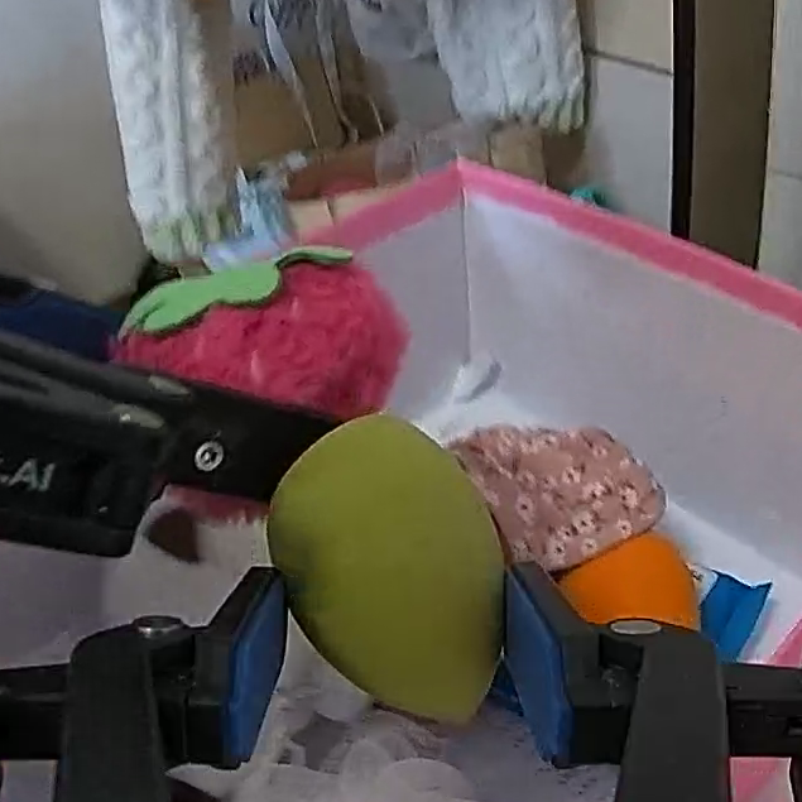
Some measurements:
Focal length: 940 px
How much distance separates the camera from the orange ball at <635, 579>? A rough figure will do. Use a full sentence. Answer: The orange ball at <635, 579> is at a depth of 25 centimeters.
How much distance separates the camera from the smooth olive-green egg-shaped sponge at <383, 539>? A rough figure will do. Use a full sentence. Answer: The smooth olive-green egg-shaped sponge at <383, 539> is at a depth of 13 centimeters.
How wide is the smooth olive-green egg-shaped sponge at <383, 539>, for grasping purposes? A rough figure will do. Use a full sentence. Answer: The physical width of the smooth olive-green egg-shaped sponge at <383, 539> comes out to 3 centimeters.
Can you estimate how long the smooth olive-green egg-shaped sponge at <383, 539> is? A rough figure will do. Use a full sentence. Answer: The overall length of the smooth olive-green egg-shaped sponge at <383, 539> works out to 5 centimeters.
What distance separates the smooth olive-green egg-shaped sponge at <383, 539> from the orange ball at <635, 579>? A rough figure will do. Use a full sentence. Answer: The estimated distance from the orange ball at <635, 579> to the smooth olive-green egg-shaped sponge at <383, 539> is 14 centimeters.
